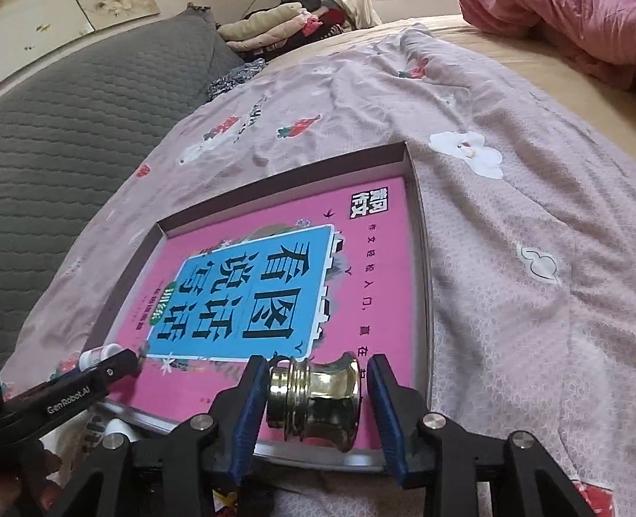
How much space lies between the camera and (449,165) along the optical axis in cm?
22.2

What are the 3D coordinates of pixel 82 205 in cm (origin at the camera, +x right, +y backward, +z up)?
(-65.9, -66.3, 16.6)

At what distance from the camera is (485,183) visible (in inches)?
8.04

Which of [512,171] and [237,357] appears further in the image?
[512,171]

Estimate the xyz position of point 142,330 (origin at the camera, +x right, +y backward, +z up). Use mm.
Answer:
(-168, -251, -66)

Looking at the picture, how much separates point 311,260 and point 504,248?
0.131m

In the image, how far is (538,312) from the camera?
12.9 cm

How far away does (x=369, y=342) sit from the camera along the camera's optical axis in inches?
6.10

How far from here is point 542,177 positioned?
194mm

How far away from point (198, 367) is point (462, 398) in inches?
6.61

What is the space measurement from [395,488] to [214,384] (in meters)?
0.127

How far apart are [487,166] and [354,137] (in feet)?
0.576

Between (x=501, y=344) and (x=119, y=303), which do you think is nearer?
(x=501, y=344)

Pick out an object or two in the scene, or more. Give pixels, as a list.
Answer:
- pink quilt [612, 2]

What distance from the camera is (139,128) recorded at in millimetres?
877

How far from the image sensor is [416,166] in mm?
255

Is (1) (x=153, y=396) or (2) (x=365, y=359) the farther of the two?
(1) (x=153, y=396)

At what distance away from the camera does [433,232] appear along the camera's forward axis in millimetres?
193
